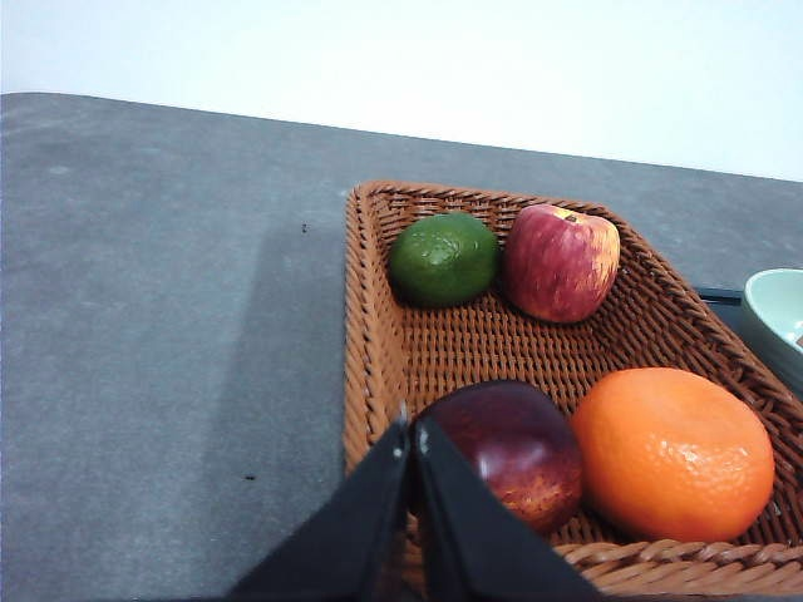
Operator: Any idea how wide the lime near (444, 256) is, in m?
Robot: approx. 0.070 m
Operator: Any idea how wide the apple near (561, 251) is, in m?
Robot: approx. 0.067 m
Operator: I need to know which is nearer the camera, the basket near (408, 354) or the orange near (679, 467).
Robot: the orange
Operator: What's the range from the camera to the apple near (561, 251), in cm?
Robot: approx. 33.4 cm
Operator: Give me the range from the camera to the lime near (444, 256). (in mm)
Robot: approx. 336 mm
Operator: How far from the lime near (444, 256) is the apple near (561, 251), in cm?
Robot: approx. 6.8 cm
